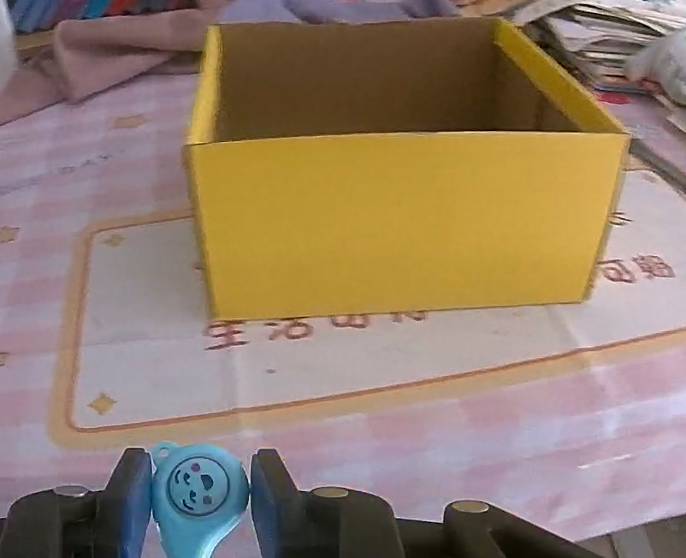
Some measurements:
What is the Euclidean distance between the spot at pixel (73, 41) and the spot at pixel (25, 532)? (Unit: centimeters) Tell me briefly. Answer: ~72.2 centimetres
Which object, the spot at pixel (609, 404) or the spot at pixel (73, 41), has more distance to the camera? Tell me briefly. Answer: The spot at pixel (73, 41), by depth.
dist the spot at pixel (462, 531) to the spot at pixel (600, 113)? (Unit: centimeters) Tell me briefly. Answer: Close to 33.2 centimetres.
If I'm looking through this camera, how far away is the spot at pixel (444, 253)? (Unit: centimeters) Tell me briefly. Answer: About 35.7 centimetres from the camera.
Of the spot at pixel (462, 531) and the spot at pixel (600, 113), is the latter farther from the camera? Answer: Yes.
